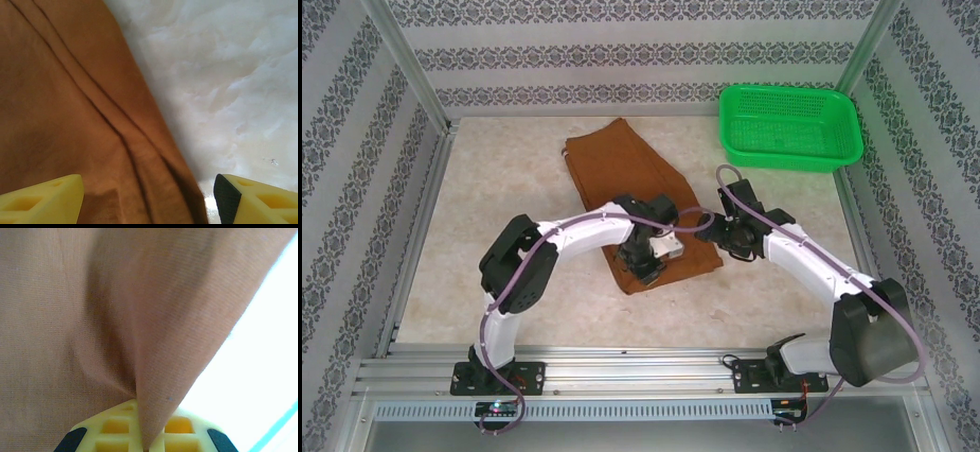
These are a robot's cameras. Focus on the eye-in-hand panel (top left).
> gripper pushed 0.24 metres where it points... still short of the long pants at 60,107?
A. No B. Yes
A. No
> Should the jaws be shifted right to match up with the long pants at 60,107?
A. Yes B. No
B. No
